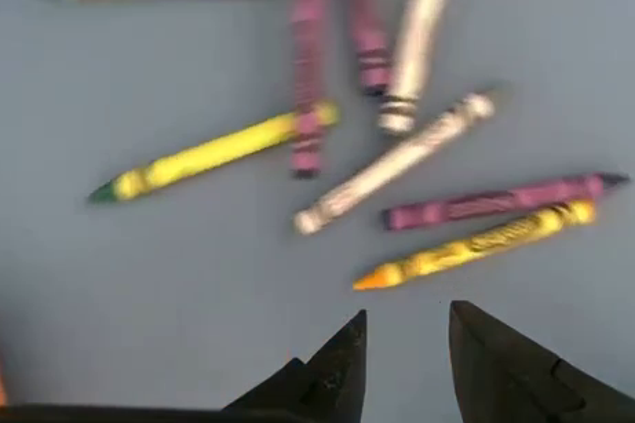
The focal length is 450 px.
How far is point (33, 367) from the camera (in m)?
0.164
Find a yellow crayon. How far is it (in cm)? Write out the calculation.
Position in the image: (540, 223)
Opposite edges: (354, 286), (594, 206)
Apparent span = √((594 − 354)² + (286 − 206)²) = 253 px
True span ≈ 9.4 cm
Distance from the camera = focal length × true span / apparent span = 450 × 9.4 / 253 = 16.7 cm
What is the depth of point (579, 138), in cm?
16.5
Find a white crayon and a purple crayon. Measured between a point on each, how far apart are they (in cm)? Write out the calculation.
White crayon: at (477, 106), depth ≈ 15.5 cm
Purple crayon: at (424, 214), depth ≈ 15.9 cm
Difference in the image plane ≈ 4.1 cm
Depth difference = 15.9 − 15.5 = 0.4 cm
Distance = √(difference in the image plane² + depth difference²) = √(4.1² + 0.4²) = 4.1 cm
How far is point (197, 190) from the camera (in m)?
0.159
